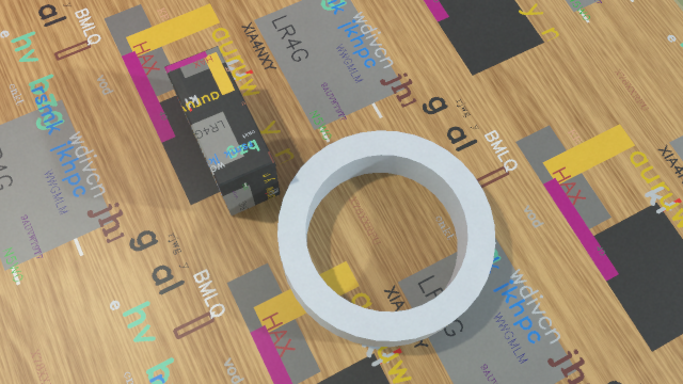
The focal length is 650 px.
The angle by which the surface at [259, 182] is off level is 90°.
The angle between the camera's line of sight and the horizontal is 71°.
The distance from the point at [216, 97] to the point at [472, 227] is 134 millimetres.
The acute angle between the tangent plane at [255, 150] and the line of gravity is 90°.
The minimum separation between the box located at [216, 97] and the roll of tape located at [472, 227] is 7 millimetres.
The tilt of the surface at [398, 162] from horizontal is 90°.
